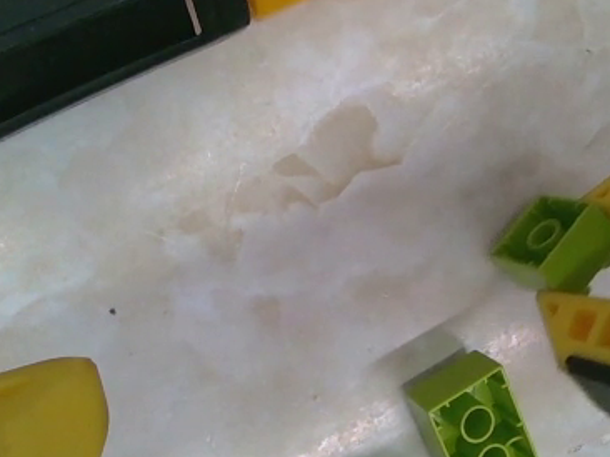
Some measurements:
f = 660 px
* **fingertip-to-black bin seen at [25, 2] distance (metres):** 0.162
